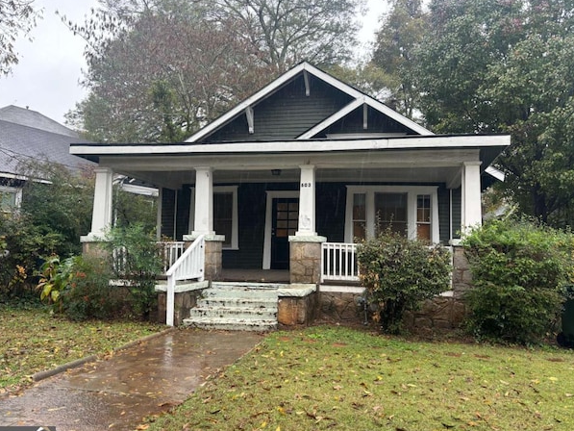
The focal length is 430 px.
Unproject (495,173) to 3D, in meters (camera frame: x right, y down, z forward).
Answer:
(5.22, -1.05, 10.78)

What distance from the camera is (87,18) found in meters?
19.6

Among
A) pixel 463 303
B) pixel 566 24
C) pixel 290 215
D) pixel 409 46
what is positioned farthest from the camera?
pixel 409 46

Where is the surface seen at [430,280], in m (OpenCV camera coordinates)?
(2.20, 0.99, 6.61)

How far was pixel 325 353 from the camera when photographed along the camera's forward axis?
5.71 metres

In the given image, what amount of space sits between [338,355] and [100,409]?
2.92m

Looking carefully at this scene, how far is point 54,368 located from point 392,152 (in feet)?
20.6

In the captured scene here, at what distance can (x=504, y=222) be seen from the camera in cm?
720

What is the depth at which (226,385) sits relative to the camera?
4.39 meters

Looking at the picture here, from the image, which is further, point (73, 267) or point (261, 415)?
point (73, 267)

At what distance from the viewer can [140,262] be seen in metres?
7.76

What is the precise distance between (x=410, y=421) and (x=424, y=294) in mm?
3418

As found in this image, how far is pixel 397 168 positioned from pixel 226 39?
43.5 ft

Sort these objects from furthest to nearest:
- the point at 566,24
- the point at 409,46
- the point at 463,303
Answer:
the point at 409,46 > the point at 566,24 > the point at 463,303

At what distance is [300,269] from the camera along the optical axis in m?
8.14

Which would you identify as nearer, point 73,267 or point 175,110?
point 73,267

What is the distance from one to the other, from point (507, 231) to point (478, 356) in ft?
7.06

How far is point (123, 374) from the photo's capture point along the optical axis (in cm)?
490

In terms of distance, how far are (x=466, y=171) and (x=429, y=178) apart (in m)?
2.83

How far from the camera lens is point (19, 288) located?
9.94 meters

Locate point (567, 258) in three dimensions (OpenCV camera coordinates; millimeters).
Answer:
(4390, 669, 6708)

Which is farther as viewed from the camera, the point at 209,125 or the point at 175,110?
the point at 175,110

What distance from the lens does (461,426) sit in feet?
11.1
